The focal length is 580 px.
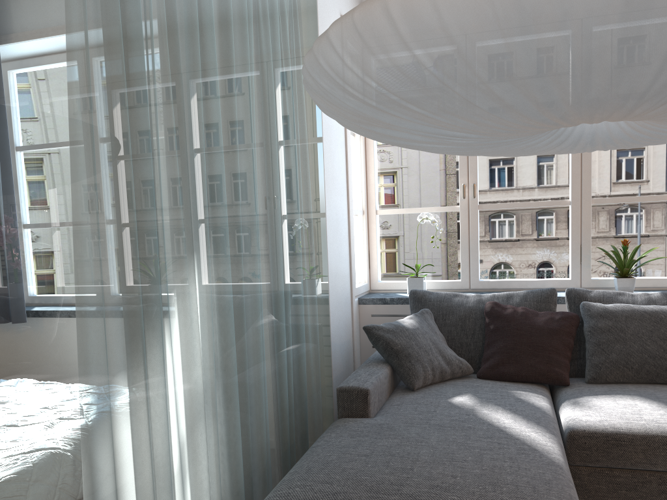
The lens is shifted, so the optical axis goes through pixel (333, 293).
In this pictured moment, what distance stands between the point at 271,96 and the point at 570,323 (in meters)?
1.88

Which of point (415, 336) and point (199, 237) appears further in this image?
point (415, 336)

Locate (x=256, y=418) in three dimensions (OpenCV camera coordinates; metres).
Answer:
(-0.30, 0.49, 2.25)

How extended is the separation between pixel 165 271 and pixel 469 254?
2610mm

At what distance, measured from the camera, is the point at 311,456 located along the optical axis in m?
2.10

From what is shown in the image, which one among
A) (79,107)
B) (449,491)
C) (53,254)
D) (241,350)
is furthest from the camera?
(241,350)

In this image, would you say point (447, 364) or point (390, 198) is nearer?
point (447, 364)

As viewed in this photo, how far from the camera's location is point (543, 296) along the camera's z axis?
318cm

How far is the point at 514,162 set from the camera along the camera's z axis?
185ft

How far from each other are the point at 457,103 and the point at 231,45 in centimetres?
121

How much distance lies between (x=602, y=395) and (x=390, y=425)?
3.47 ft

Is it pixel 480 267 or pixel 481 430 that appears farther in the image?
pixel 480 267

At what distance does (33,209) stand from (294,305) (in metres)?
1.54

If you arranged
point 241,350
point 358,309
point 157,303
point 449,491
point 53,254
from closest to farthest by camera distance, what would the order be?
1. point 53,254
2. point 157,303
3. point 449,491
4. point 241,350
5. point 358,309

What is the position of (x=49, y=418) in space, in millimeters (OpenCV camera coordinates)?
(-611, 270, 1237)

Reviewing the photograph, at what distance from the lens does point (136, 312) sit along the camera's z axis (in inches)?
60.2

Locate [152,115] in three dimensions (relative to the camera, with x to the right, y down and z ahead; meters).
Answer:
(-0.50, -0.50, 1.61)

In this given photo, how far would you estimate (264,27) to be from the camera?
7.73 feet

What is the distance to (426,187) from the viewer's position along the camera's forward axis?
6004cm

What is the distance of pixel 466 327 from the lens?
320cm

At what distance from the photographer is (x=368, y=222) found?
158 inches

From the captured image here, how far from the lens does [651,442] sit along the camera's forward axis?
88.2 inches

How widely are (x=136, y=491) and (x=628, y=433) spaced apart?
1850 millimetres
